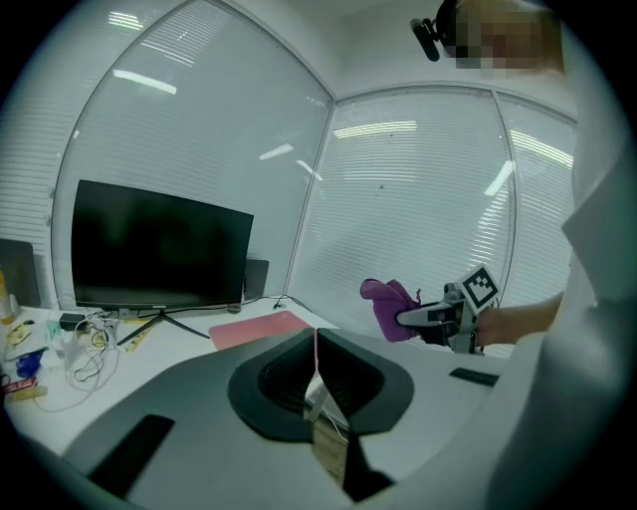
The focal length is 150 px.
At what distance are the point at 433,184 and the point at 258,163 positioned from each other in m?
0.894

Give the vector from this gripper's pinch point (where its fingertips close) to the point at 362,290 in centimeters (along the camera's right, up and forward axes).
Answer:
(9.2, -2.3, 20.6)

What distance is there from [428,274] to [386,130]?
873 mm

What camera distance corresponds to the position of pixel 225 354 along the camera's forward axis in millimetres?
61

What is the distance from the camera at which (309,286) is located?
0.997m

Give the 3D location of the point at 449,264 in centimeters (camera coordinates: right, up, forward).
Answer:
(59.0, -4.0, 54.2)

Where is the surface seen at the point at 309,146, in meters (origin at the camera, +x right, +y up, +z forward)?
(-0.054, 0.761, 0.916)

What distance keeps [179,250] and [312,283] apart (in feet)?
2.471

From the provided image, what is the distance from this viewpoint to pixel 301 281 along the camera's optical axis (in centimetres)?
104.3

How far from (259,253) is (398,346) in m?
0.861

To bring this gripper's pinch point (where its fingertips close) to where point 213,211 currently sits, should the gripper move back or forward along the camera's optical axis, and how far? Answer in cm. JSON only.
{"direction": "forward", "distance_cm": 33.0}

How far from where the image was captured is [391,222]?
709 millimetres

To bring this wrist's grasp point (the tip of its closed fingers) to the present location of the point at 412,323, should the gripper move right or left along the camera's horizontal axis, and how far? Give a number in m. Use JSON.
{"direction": "right", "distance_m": 0.164}

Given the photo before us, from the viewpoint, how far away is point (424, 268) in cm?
60.7

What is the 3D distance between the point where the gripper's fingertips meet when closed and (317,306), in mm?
880

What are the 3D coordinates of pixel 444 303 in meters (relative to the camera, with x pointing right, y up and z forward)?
(0.233, -0.087, 0.219)

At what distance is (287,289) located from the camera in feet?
3.528

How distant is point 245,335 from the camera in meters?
0.526

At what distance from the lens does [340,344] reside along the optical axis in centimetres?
7.9

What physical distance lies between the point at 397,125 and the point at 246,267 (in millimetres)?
1218

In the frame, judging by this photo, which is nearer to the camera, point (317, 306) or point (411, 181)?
point (411, 181)

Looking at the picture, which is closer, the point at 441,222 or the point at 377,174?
the point at 441,222

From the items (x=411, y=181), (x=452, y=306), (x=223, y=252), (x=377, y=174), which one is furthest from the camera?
(x=377, y=174)

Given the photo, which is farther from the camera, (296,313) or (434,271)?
(296,313)

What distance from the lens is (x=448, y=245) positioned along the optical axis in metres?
0.547

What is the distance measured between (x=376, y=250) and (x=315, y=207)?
518 mm

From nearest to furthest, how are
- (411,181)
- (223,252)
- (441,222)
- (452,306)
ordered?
(452,306), (223,252), (441,222), (411,181)
